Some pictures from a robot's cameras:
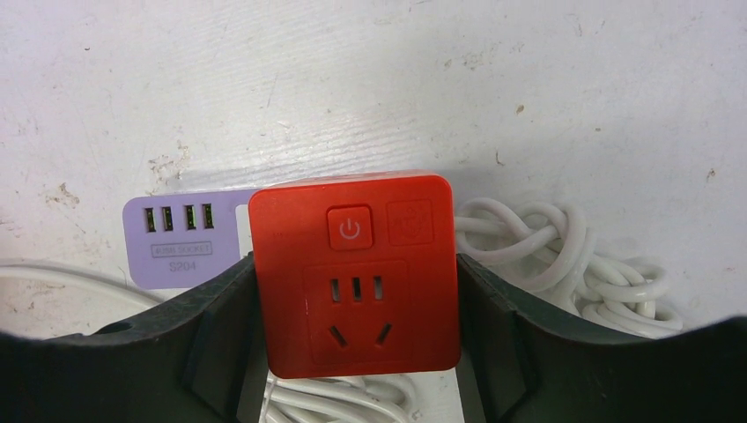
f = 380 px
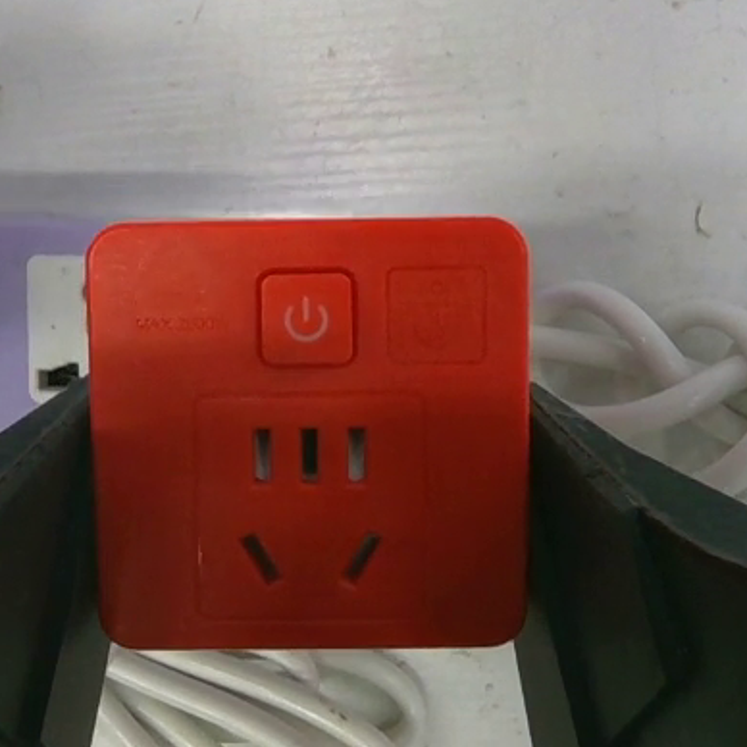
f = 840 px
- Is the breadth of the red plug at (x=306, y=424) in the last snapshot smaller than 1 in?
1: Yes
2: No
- 2
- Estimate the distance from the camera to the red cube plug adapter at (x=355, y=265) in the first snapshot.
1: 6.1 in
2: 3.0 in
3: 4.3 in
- 3
